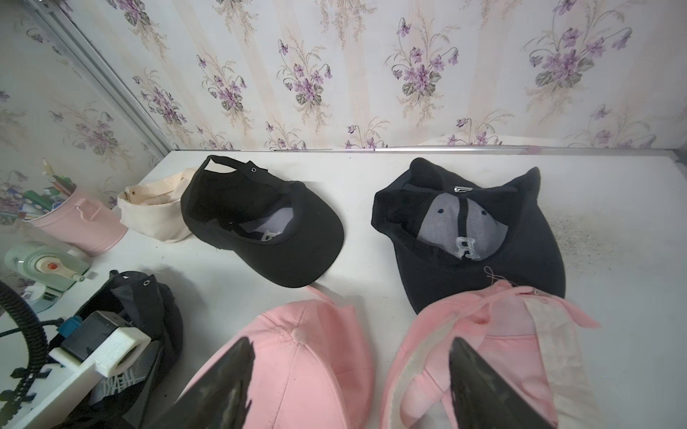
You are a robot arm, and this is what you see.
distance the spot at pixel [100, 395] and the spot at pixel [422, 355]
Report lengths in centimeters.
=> around 42.1 cm
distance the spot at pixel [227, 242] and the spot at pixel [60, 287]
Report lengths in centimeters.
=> around 41.4 cm
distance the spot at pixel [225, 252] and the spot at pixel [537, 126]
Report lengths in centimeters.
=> around 62.0 cm
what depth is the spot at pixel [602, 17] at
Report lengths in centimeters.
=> around 32.9 cm
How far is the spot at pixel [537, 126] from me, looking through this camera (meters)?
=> around 0.452 m
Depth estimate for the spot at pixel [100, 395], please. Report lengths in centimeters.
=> around 32.0 cm
